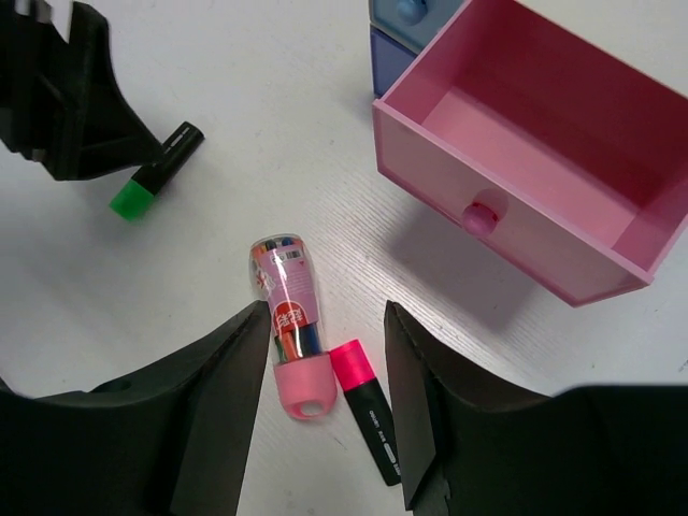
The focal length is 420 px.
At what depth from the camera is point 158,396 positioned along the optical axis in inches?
2.67

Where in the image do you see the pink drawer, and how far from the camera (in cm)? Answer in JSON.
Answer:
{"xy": [516, 253], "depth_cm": 24.0}

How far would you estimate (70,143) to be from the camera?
0.246 m

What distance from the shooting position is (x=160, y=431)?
6.2 centimetres

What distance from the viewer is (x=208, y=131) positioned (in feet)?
1.296

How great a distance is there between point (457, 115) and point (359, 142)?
114 mm

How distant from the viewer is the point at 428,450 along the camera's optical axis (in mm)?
77

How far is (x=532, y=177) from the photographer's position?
0.266 meters

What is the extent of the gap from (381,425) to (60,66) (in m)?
0.303

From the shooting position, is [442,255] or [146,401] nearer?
[146,401]

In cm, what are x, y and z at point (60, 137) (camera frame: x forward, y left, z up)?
(24.4, 16.7, 7.5)

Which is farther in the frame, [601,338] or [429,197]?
[601,338]

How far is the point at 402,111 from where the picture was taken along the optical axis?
0.789 feet

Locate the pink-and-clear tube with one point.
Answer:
(284, 286)

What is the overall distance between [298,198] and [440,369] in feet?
0.980

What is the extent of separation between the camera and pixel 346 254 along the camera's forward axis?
35.2 cm

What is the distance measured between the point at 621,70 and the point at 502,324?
0.612 feet

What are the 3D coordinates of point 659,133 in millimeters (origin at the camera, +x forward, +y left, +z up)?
(232, -176, 73)

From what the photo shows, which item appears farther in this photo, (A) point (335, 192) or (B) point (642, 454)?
(A) point (335, 192)
